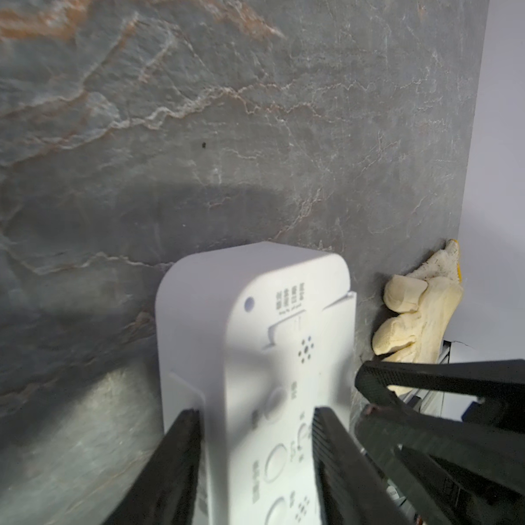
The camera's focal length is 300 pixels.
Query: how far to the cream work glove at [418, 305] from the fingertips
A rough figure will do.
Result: 12in
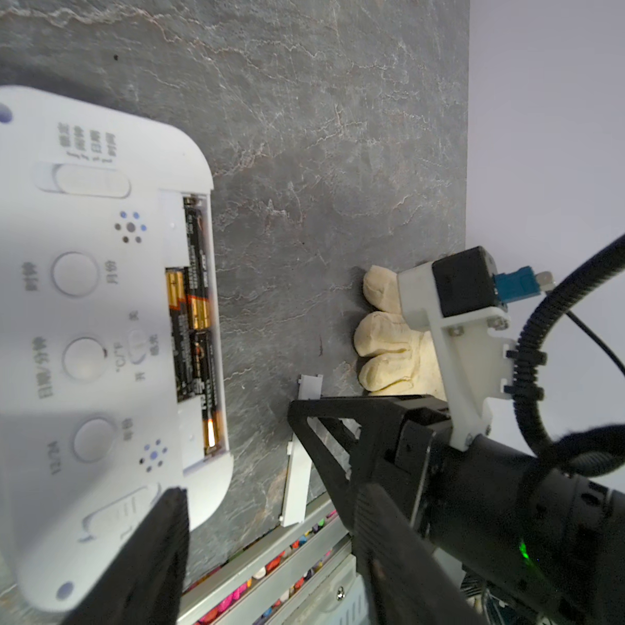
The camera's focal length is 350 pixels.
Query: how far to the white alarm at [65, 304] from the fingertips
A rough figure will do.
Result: 3in
